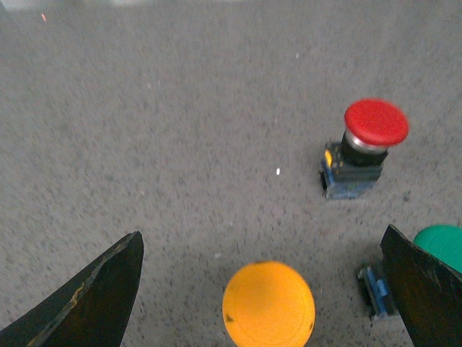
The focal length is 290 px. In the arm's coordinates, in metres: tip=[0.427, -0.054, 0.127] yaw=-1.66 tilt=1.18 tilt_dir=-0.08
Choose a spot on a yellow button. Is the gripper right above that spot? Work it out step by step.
Yellow button: pixel (268, 301)
Where the gripper would land: (251, 267)
Error right in the image ≈ 0.007 m
Error up in the image ≈ -0.013 m
Image right, in the arm's axes = (cos(yaw), sin(yaw)) = (cos(-1.66), sin(-1.66)) = (-0.089, -0.996)
Image up, in the arm's axes = (-sin(yaw), cos(yaw)) = (0.996, -0.089)
Move = error right × image right + error up × image up = 0.007 × (-0.089, -0.996) + (-0.013) × (0.996, -0.089) = (-0.014, -0.006) m
Target = tip + move = (0.427, -0.054) + (-0.014, -0.006) = (0.413, -0.060) m
Length of the move = √((-0.014)² + (-0.006)²) = 0.015 m
Lined up (within 0.02 m)? 0.015 < 0.02, so yes
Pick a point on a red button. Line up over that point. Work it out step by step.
Red button: pixel (374, 121)
Where the gripper would land: (251, 267)
Error right in the image ≈ 0.078 m
Error up in the image ≈ 0.087 m
Image right, in the arm's axes = (cos(yaw), sin(yaw)) = (cos(-1.66), sin(-1.66)) = (-0.089, -0.996)
Image up, in the arm's axes = (-sin(yaw), cos(yaw)) = (0.996, -0.089)
Move = error right × image right + error up × image up = 0.078 × (-0.089, -0.996) + 0.087 × (0.996, -0.089) = (0.080, -0.085) m
Target = tip + move = (0.427, -0.054) + (0.080, -0.085) = (0.507, -0.139) m
Length of the move = √(0.080² + (-0.085)²) = 0.117 m
Lined up before the move (within 0.02 m)? 0.117 ≥ 0.02, so no
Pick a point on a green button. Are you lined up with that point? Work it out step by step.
Green button: pixel (442, 240)
Where the gripper would land: (251, 267)
Error right in the image ≈ 0.091 m
Error up in the image ≈ 0.014 m
Image right, in the arm's axes = (cos(yaw), sin(yaw)) = (cos(-1.66), sin(-1.66)) = (-0.089, -0.996)
Image up, in the arm's axes = (-sin(yaw), cos(yaw)) = (0.996, -0.089)
Move = error right × image right + error up × image up = 0.091 × (-0.089, -0.996) + 0.014 × (0.996, -0.089) = (0.006, -0.092) m
Target = tip + move = (0.427, -0.054) + (0.006, -0.092) = (0.433, -0.146) m
Length of the move = √(0.006² + (-0.092)²) = 0.092 m
Lined up (within 0.02 m)? 0.092 ≥ 0.02, so no
